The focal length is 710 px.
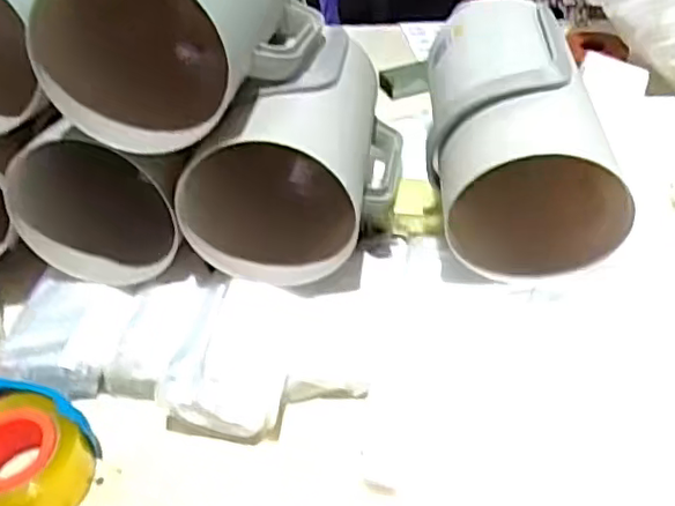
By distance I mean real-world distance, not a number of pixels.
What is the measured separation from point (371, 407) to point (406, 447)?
46 millimetres

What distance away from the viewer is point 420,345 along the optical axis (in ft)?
2.049

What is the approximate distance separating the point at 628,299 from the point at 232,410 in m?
0.361

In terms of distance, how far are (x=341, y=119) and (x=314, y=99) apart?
3.3 cm

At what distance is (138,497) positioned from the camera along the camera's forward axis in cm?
57.8

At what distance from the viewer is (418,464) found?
0.547 m

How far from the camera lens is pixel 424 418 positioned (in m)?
0.570

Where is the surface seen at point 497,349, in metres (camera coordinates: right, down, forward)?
(0.137, 0.082, 0.611)

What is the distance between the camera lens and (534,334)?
615mm

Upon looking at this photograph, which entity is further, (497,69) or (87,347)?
(497,69)

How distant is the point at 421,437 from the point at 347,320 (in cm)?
13.4

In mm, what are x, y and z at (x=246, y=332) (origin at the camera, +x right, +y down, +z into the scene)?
(-78, 68, 618)

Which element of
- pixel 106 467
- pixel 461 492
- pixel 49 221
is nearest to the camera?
pixel 461 492

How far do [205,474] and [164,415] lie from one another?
72 mm

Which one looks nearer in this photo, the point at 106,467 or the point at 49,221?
the point at 106,467

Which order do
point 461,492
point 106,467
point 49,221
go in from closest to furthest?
point 461,492 → point 106,467 → point 49,221

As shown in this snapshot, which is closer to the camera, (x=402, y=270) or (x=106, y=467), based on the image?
(x=106, y=467)

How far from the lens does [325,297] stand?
0.661 metres

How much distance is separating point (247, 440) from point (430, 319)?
0.191m

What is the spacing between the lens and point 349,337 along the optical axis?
636 mm

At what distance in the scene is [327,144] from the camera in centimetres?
63.4

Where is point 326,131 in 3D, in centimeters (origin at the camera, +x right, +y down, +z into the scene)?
(-1.0, -11.0, 64.7)

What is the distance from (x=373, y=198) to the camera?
2.285ft
